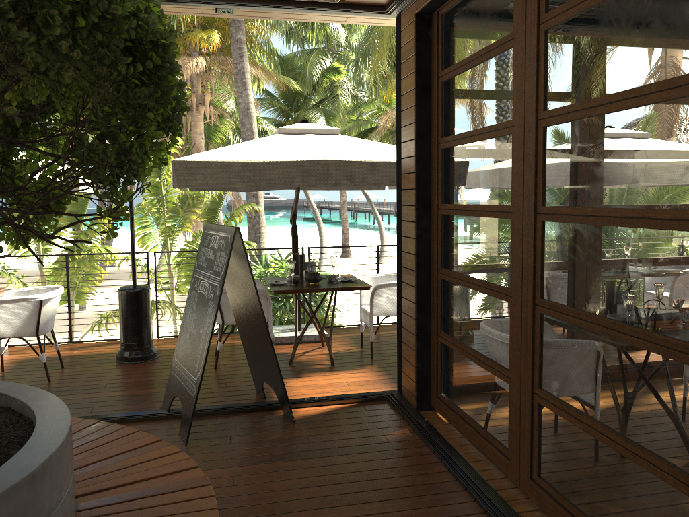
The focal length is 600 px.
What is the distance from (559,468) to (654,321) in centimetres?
100

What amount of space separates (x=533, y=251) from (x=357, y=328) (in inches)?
173

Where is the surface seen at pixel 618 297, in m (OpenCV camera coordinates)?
(1.09, 0.20, 2.36)

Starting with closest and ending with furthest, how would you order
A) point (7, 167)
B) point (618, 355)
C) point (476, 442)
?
point (618, 355)
point (7, 167)
point (476, 442)

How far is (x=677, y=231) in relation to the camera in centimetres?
206

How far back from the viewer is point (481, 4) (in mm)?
3465

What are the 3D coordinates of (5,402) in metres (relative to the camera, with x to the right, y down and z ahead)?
(-1.29, 0.59, 2.27)

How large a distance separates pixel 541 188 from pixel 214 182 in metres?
2.58

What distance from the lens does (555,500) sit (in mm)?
2831

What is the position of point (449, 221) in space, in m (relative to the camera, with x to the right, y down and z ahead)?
(0.71, -0.18, 4.03)

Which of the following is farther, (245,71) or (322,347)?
(245,71)

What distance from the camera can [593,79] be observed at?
248 cm

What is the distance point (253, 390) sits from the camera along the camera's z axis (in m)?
4.91

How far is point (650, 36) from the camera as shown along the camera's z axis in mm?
2149

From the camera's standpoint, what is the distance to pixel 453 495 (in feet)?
10.4

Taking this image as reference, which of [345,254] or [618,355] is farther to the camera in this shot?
[345,254]

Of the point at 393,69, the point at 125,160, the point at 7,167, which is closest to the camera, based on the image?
the point at 125,160

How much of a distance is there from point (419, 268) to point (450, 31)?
63.9 inches

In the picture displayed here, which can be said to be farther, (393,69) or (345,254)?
(345,254)

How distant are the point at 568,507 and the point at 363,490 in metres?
1.06

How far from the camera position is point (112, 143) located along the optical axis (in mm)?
1345

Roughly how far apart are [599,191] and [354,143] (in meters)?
3.13

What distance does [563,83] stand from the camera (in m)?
2.69
